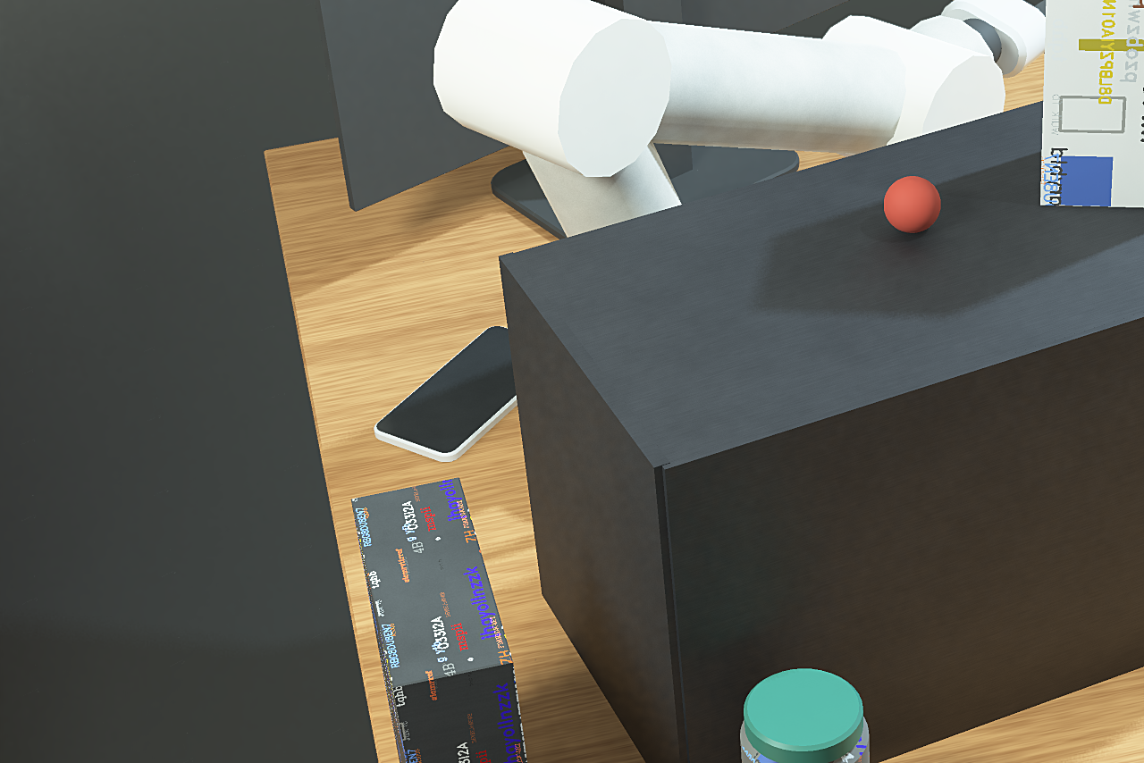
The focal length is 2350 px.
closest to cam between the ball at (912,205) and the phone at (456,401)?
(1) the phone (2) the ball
2

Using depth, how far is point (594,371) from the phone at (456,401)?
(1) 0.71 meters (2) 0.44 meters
2

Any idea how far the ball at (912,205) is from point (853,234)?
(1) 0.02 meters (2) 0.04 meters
2

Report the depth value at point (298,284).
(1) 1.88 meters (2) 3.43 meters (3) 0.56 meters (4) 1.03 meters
1

